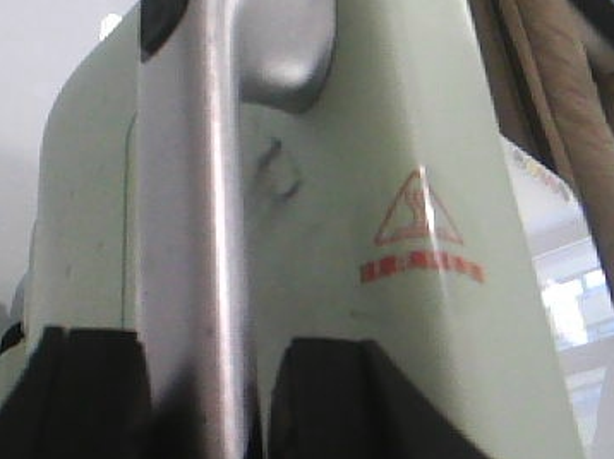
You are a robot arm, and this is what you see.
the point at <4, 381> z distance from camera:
29.4 cm
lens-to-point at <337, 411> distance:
10.0 cm
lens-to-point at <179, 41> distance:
15.2 cm
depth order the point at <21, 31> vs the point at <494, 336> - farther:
the point at <21, 31>
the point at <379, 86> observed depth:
16.9 cm
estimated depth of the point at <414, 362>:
14.4 cm
